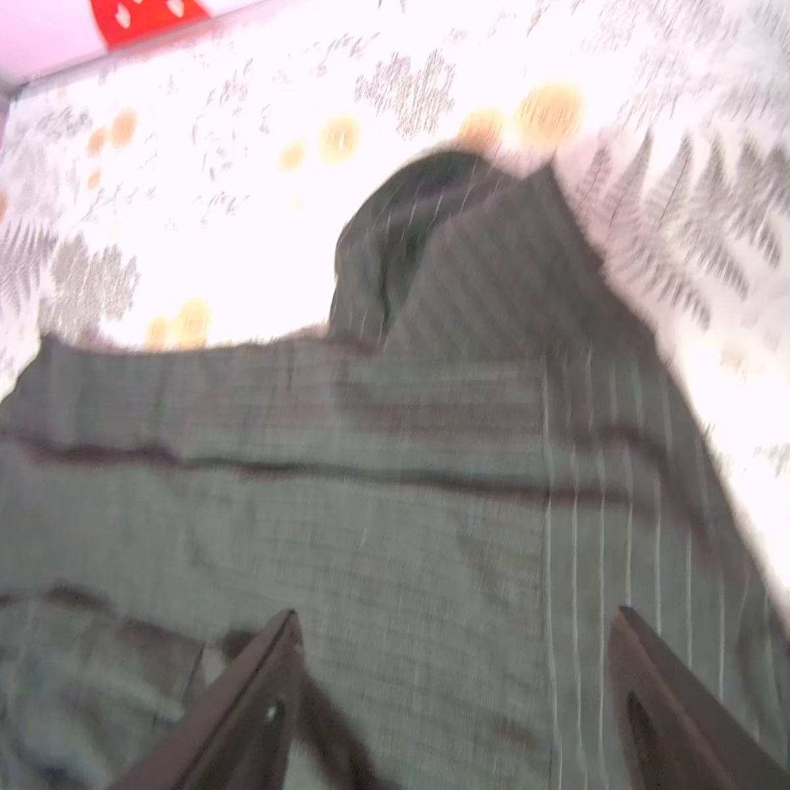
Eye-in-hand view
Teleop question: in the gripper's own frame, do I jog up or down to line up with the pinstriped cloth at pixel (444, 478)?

down

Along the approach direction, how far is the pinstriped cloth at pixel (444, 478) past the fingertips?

5.3 inches

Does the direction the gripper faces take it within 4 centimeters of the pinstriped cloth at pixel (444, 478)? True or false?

false

